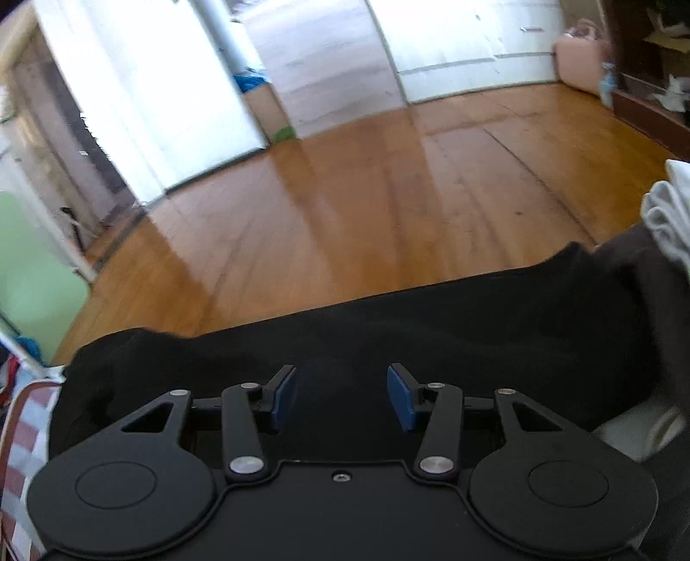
Prompt: Tell me how much more distant point (x=239, y=56) is than point (x=382, y=357).
1. 17 centimetres
2. 28 centimetres
3. 47 centimetres
4. 78 centimetres
Response: 4

Prompt: Point (x=186, y=183): more than 61 centimetres from the lens or not?
1. Yes
2. No
Response: 1

Prompt: Say whether point (x=323, y=427) is located less than 20 centimetres from the camera that shot this.
1. Yes
2. No
Response: 2

Prompt: Which is nearer in depth, point (x=261, y=111) or point (x=285, y=307)?
1. point (x=285, y=307)
2. point (x=261, y=111)
Response: 1

Prompt: What's the distance from my viewpoint to point (x=327, y=236)?
1. 487 centimetres
2. 238 centimetres
3. 57 centimetres
4. 116 centimetres
Response: 3

